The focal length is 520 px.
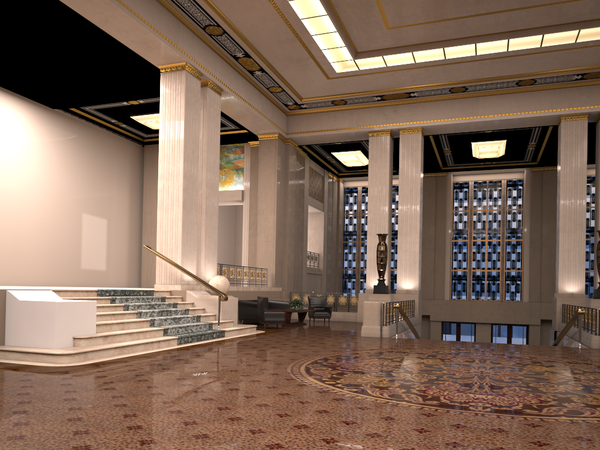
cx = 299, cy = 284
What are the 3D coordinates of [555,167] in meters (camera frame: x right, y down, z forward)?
(10.56, -4.84, 21.37)

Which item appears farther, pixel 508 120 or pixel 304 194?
pixel 304 194

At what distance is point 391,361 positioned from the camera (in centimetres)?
786

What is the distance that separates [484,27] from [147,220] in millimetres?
12875

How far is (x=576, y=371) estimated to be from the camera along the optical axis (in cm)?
719

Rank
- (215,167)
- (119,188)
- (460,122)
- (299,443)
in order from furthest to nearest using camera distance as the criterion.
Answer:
(119,188), (460,122), (215,167), (299,443)

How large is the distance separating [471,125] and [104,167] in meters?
12.3

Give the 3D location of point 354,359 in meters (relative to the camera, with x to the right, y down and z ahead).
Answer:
(0.85, 1.16, 7.97)

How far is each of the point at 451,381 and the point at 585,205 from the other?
37.9ft

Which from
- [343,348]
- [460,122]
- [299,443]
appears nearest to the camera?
[299,443]

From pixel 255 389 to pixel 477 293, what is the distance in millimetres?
19466

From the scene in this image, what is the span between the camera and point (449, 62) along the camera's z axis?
14088mm

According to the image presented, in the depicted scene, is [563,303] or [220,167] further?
[220,167]

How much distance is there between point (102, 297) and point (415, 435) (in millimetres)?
7409

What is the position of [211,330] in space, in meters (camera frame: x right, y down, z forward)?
(-1.86, 0.97, 10.92)

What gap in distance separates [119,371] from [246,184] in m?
13.3

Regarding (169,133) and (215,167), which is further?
(215,167)

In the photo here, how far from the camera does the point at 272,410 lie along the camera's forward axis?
4506mm

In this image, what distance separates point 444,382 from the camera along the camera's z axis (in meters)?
6.13

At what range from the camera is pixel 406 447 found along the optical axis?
3524mm

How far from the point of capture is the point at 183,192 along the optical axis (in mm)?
12240

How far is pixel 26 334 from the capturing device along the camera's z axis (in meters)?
7.41

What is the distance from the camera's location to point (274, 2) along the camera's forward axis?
1129 centimetres
